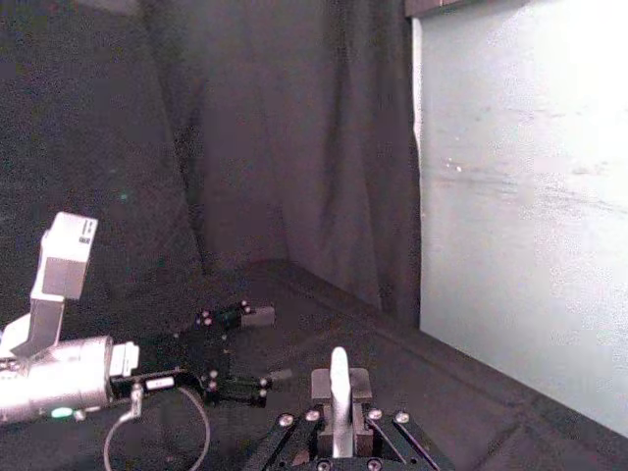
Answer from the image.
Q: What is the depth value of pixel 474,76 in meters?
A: 0.713m
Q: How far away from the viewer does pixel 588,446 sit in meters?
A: 0.353m
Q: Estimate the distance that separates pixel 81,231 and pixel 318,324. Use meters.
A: 0.408m
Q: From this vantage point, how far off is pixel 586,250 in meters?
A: 0.630m
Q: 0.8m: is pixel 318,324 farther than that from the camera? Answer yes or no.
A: No
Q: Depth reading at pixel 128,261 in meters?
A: 0.736m
